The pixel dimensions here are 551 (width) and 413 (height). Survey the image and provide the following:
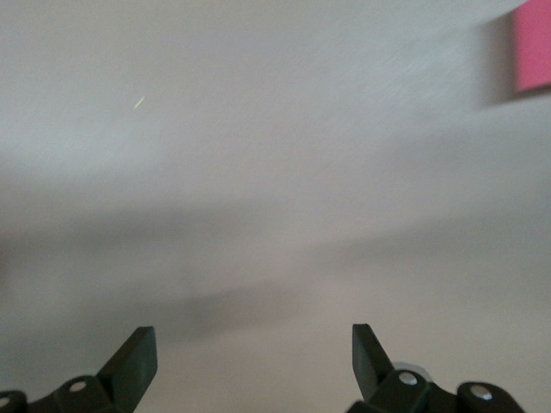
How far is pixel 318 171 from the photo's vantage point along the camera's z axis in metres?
0.270

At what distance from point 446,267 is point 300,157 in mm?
155

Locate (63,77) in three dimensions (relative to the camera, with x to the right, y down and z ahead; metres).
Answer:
(-0.170, -0.103, 0.261)

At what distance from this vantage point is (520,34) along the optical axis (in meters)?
0.250

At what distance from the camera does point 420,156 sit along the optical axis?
26.7 centimetres

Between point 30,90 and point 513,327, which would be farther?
point 513,327

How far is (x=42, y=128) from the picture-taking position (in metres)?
0.268

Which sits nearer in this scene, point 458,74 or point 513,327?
point 458,74

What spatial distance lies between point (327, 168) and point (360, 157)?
0.028 metres

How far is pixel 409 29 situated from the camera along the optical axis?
252mm

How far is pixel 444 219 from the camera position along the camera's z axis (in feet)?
0.903

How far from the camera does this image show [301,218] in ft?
0.909

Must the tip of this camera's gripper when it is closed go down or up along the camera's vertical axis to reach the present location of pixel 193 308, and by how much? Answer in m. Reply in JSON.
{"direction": "down", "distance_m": 0.029}

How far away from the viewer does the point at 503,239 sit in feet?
0.909

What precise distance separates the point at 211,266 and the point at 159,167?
9.3 cm

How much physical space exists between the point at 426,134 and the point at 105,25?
265 mm

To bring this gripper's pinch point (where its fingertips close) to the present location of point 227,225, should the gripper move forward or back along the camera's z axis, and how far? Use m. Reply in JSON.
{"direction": "forward", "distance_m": 0.115}

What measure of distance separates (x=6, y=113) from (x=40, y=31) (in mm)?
71

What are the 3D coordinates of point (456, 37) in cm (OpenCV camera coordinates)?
(13.7, -13.0, 25.2)

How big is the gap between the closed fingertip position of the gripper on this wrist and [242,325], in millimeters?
139

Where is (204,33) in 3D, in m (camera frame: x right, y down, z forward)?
(-0.056, -0.134, 0.254)

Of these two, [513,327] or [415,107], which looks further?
[513,327]

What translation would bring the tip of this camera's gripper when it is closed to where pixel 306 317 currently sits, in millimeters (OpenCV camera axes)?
(36, 36, 127)

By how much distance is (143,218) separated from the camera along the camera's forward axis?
0.918 feet

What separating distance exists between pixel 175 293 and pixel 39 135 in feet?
0.564
